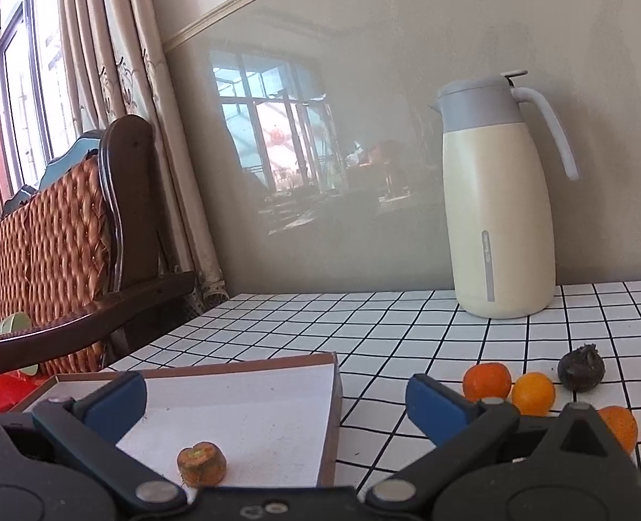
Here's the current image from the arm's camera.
* **larger camera distance the stubby carrot chunk at [202, 464] or the checked desk at [396, 330]:** checked desk
* **more distant: pixel [307, 394] or pixel [358, 292]:** pixel [358, 292]
* **pixel [498, 96]-pixel [25, 97] closer to camera:** pixel [498, 96]
* **closer to viewer pixel [213, 434] vs pixel [250, 234]:** pixel [213, 434]
* **camera-to-pixel [471, 374] distance (centimeters):** 29
* **the stubby carrot chunk at [202, 464] to the checked desk at [396, 330] straight line (centimeters):** 29
